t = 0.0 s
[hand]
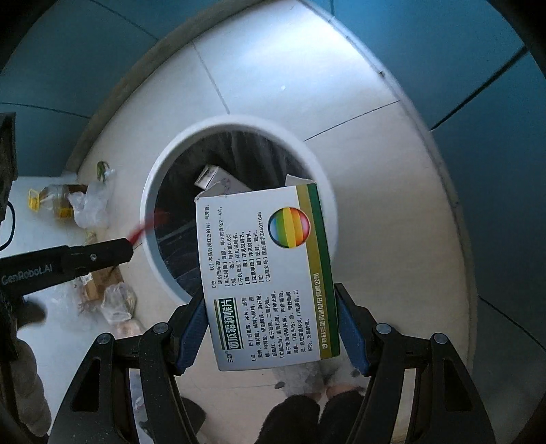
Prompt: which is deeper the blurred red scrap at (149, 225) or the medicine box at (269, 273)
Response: Probably the blurred red scrap.

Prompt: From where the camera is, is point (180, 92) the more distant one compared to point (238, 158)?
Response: Yes

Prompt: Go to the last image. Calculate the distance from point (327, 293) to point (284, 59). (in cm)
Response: Just about 52.5 cm.

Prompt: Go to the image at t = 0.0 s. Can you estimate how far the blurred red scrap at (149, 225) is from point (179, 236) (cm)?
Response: Roughly 4.9 cm.

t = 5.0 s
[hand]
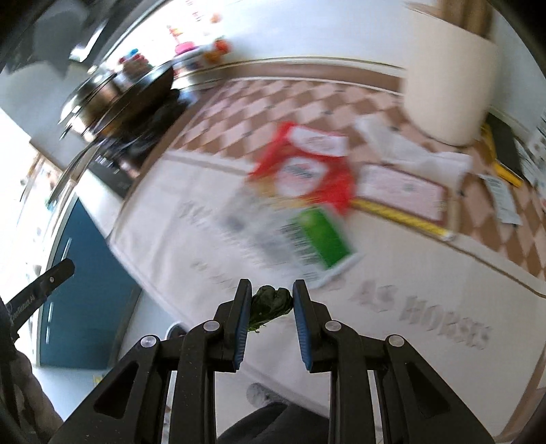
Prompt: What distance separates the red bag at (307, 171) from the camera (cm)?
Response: Roughly 29.0 cm from the viewpoint.

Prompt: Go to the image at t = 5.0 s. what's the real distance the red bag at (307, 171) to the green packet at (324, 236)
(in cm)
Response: Roughly 9.8 cm.

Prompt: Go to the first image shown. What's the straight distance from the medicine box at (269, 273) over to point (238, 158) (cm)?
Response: Looks like 20.0 cm.

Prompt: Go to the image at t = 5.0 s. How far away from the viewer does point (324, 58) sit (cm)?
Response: 34.3 cm from the camera.

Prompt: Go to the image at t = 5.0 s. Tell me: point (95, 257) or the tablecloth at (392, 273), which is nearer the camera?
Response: Should be the tablecloth at (392, 273).

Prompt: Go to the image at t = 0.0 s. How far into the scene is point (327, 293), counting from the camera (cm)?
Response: Point (327, 293) sits about 9.3 cm away.

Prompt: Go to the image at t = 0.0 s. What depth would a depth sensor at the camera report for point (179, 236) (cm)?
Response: It's roughly 28.1 cm from the lens.

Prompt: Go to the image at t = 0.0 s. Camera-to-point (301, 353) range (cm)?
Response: Looks like 8.6 cm.

